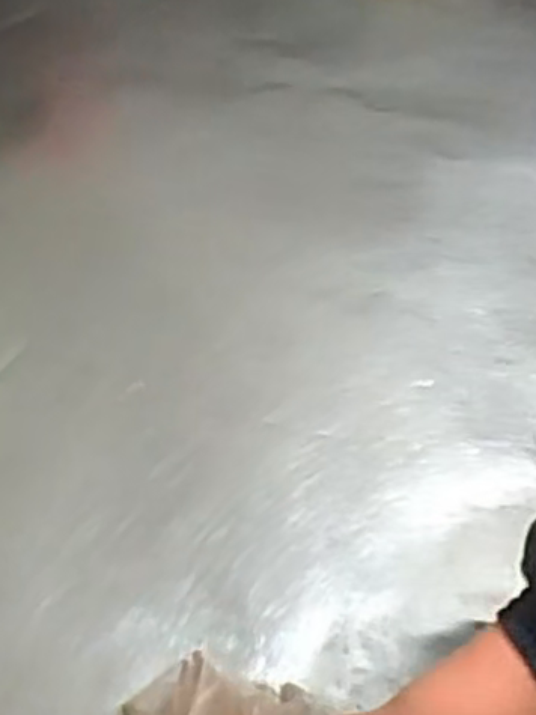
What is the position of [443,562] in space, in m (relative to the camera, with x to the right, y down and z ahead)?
(0.098, 0.114, 0.533)

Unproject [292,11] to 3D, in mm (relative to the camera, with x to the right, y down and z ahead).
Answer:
(20, -277, 762)

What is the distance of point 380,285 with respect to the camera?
0.639 metres

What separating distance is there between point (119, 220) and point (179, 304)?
0.264 feet

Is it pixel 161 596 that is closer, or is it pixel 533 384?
pixel 161 596

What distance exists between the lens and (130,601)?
52.9 cm

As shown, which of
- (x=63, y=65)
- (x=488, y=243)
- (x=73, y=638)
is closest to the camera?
(x=73, y=638)

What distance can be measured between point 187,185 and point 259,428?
0.201m

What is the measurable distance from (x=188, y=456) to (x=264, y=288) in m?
0.132

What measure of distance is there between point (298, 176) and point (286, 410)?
191 millimetres

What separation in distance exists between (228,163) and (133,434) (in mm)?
224

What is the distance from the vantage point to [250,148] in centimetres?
70.2

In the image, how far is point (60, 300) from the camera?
62.6 centimetres

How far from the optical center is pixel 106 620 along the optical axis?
524 millimetres

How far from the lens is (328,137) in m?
0.701

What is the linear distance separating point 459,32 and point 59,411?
1.414 feet

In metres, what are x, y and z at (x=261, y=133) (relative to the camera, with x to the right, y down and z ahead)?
(-0.004, -0.166, 0.707)

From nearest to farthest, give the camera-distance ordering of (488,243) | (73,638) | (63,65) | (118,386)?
(73,638) < (118,386) < (488,243) < (63,65)

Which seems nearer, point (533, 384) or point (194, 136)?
point (533, 384)

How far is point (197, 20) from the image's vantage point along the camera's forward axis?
0.741 metres

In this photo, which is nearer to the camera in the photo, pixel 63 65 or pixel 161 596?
pixel 161 596

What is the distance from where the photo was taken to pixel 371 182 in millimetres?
686

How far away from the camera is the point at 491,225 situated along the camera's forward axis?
0.668 m
